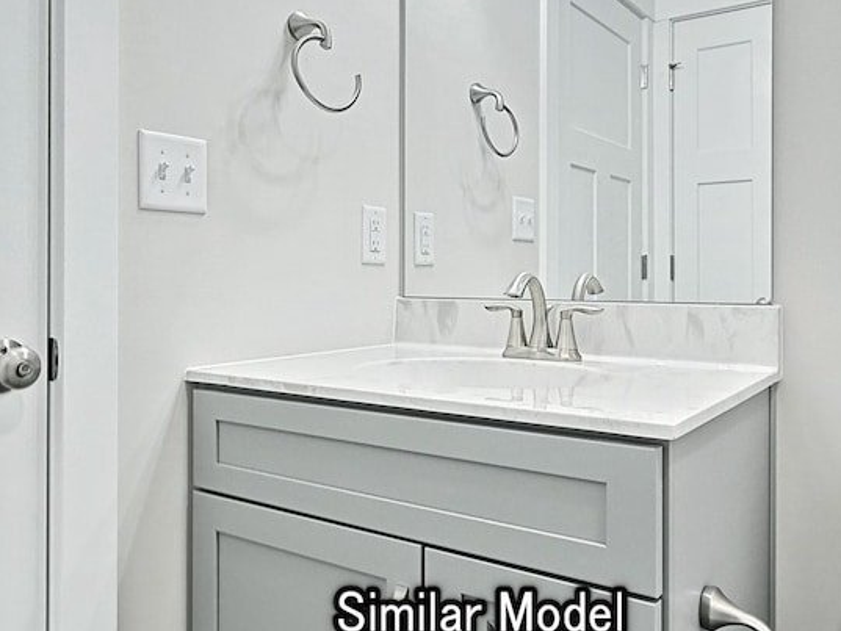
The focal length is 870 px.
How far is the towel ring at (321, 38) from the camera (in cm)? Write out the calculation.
Edges: (287, 18), (349, 111)
Real size ≈ 19.5 cm
Size in pixels = √((349 − 287)² + (111 − 18)²) = 112 px
Distance from the camera = focal length × real size ÷ size in pixels = 870 × 19.5 ÷ 112 = 151.5 cm
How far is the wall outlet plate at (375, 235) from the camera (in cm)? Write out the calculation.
Edges: (374, 206), (373, 266)
Real size ≈ 11.9 cm
Size in pixels = √((374 − 373)² + (266 − 206)²) = 60 px
Distance from the camera = focal length × real size ÷ size in pixels = 870 × 11.9 ÷ 60 = 172.6 cm
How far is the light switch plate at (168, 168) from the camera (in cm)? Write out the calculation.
Edges: (172, 134), (172, 213)
Real size ≈ 11.8 cm
Size in pixels = 213 − 134 = 79 px
Distance from the camera = focal length × real size ÷ size in pixels = 870 × 11.8 ÷ 79 = 129.9 cm
